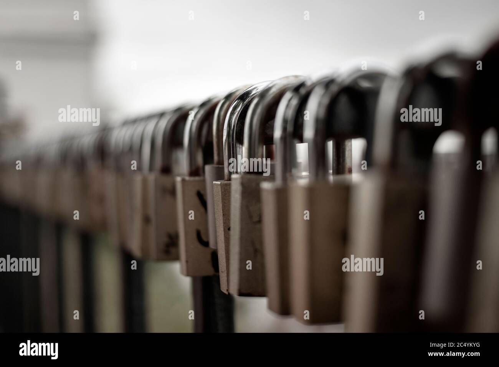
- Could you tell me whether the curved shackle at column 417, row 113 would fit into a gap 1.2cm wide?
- no
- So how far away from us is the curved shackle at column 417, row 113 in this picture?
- 19.3cm
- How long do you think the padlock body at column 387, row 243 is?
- 3.5cm
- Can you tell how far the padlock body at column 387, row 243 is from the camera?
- 19.1cm
